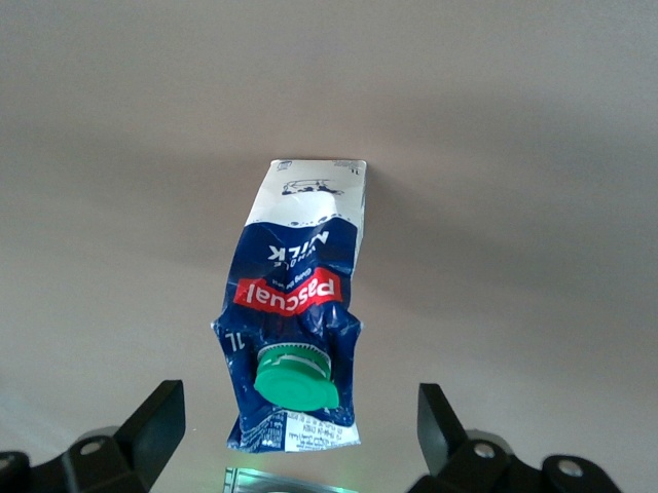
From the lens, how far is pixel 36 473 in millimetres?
103

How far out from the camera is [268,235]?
0.700 feet

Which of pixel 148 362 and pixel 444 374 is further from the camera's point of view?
pixel 148 362

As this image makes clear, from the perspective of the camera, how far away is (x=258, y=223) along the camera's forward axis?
8.72 inches

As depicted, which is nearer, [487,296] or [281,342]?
[281,342]

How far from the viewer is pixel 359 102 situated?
28.6cm

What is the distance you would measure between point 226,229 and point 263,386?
0.707ft

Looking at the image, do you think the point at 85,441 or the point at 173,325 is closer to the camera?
the point at 85,441

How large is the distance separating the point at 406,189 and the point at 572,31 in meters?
0.147

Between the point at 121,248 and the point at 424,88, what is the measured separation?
0.301 meters

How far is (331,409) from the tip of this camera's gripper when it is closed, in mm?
15

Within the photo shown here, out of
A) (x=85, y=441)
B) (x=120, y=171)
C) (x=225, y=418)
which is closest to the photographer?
(x=85, y=441)

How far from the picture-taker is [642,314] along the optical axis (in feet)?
1.191

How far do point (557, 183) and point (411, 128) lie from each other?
0.401ft

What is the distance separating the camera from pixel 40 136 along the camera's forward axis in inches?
12.64

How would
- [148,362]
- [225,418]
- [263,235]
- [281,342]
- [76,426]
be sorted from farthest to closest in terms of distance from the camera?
[76,426], [225,418], [148,362], [263,235], [281,342]

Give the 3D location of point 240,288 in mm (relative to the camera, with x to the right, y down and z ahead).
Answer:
(-40, 18, 175)

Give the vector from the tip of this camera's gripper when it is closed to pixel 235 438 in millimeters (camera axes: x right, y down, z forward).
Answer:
(-32, 26, 15)

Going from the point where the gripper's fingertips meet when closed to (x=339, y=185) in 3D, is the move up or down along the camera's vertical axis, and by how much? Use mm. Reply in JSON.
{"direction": "up", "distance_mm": 100}

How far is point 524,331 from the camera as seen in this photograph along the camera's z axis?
1.264ft

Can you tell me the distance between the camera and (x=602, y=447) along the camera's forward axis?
469mm

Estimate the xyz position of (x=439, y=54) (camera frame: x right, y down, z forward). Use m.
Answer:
(0.072, -0.130, 0.265)

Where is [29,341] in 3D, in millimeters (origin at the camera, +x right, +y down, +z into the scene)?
(-351, 109, 458)

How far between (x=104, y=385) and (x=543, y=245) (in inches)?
20.32

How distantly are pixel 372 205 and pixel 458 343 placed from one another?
0.177 meters

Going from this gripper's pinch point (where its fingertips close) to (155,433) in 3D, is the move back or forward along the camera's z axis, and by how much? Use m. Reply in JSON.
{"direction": "back", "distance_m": 0.039}

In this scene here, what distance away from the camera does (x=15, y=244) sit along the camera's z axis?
383mm
